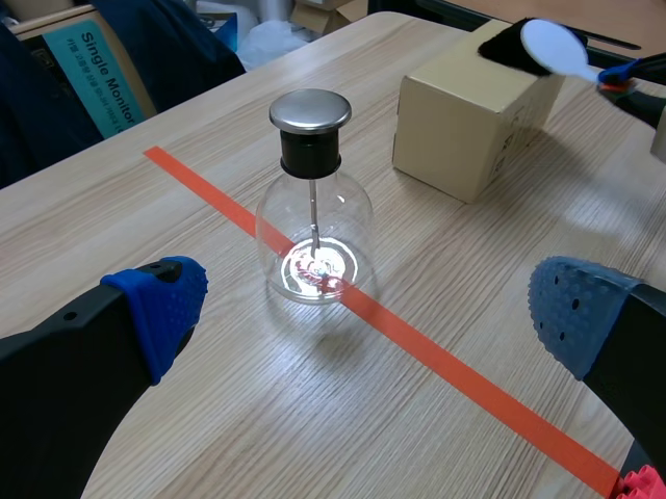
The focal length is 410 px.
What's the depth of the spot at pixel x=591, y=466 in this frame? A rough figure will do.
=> Judging by eye, the spot at pixel x=591, y=466 is 10 inches from the camera.
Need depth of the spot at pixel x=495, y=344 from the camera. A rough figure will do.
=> Along the camera's viewing axis, the spot at pixel x=495, y=344 is 12 inches out.
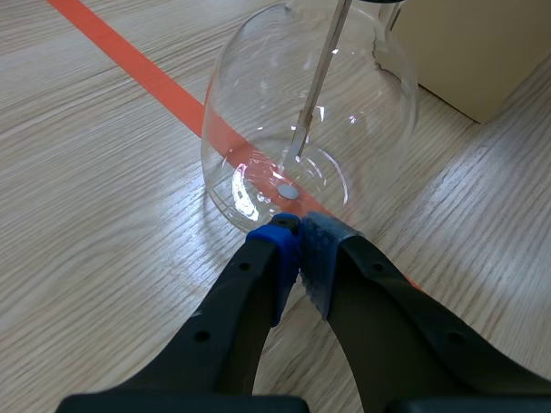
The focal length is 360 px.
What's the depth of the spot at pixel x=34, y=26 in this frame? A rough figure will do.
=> Judging by eye, the spot at pixel x=34, y=26 is 10 inches from the camera.
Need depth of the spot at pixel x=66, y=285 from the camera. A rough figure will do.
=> Along the camera's viewing axis, the spot at pixel x=66, y=285 is 6 inches out.
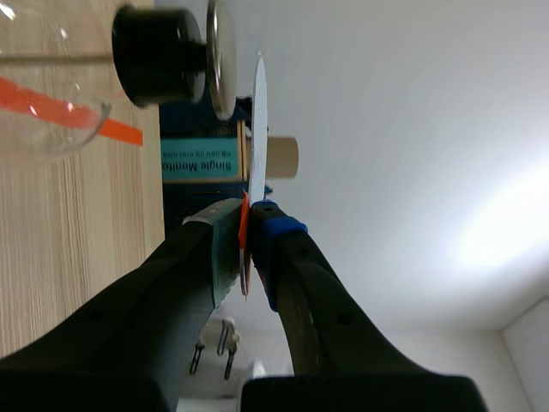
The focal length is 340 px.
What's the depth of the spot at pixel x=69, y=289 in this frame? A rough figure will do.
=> Judging by eye, the spot at pixel x=69, y=289 is 11 inches from the camera.
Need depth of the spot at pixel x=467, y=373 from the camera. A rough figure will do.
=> Along the camera's viewing axis, the spot at pixel x=467, y=373 is 88 inches out.
